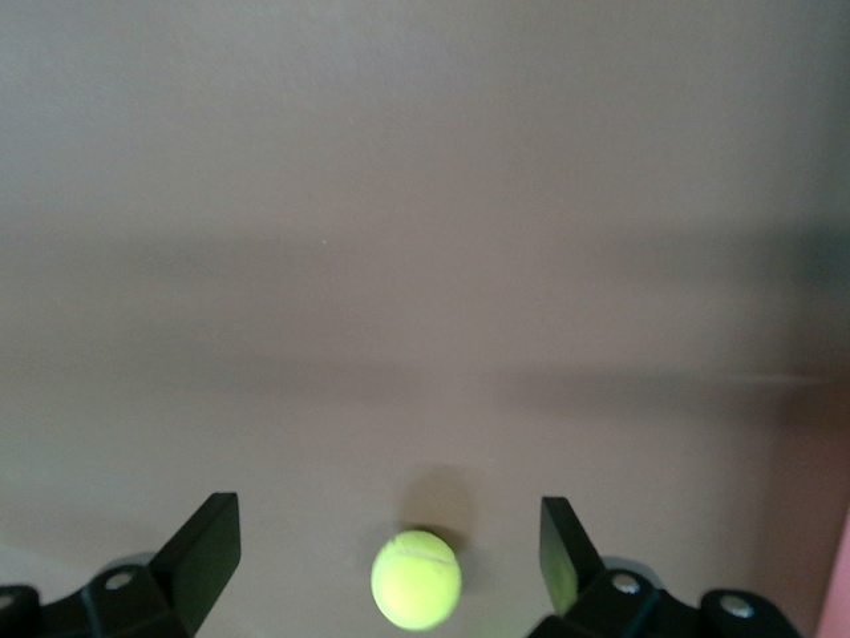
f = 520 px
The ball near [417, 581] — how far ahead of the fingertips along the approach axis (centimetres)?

around 18.8 centimetres

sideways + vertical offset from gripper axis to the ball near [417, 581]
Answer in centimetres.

right 0.5 centimetres and down 15.1 centimetres

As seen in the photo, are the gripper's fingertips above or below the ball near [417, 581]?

above

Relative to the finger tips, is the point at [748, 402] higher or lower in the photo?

higher

